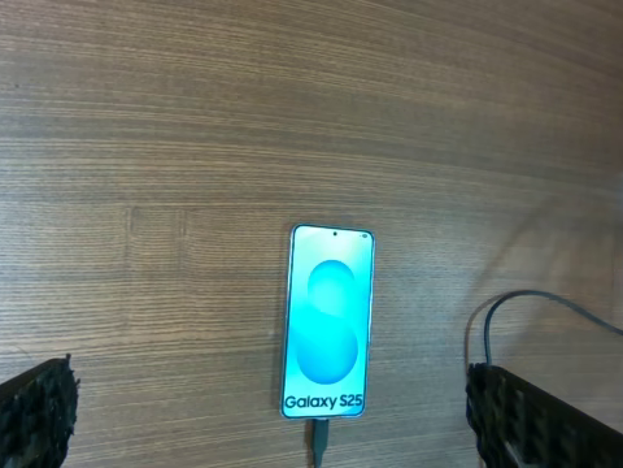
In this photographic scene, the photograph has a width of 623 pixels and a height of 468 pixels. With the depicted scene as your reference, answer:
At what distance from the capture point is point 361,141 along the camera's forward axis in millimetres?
358

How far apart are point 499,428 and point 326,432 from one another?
0.267 metres

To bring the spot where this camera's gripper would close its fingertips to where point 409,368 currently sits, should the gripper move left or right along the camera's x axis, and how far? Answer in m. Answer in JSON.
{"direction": "right", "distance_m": 0.091}

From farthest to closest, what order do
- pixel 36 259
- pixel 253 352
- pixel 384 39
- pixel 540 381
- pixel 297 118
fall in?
pixel 540 381, pixel 384 39, pixel 297 118, pixel 253 352, pixel 36 259

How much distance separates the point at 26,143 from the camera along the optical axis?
262mm

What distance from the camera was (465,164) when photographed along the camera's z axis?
0.399 m

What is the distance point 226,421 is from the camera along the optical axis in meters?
0.301

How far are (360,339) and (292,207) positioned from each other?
0.385ft

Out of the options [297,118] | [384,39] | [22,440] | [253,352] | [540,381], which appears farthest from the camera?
[540,381]

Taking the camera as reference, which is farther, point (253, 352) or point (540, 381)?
point (540, 381)

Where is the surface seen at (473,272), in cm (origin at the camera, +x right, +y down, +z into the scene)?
(14.6, 3.5, 39.5)

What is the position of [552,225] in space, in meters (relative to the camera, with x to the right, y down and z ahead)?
(0.239, -0.008, 0.437)

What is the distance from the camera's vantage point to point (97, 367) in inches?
10.64

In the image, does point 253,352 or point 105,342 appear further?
point 253,352

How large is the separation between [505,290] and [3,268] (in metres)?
0.410

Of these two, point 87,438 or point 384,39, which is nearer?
point 87,438

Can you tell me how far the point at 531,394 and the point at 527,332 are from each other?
380mm

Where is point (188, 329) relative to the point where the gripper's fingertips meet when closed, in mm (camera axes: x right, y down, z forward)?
(-80, 34, 200)

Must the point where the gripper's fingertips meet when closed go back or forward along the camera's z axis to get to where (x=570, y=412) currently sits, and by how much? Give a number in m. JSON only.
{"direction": "back", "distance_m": 0.022}

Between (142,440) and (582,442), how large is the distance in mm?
285

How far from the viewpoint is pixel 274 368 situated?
0.318 meters

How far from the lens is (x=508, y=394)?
0.284 feet

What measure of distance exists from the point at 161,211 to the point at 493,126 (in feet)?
1.044

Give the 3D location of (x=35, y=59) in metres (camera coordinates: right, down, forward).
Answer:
(-0.185, -0.117, 0.267)

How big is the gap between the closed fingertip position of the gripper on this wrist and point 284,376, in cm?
23.2

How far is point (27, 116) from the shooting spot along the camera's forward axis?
0.862 ft

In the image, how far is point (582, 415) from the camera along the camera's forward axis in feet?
0.237
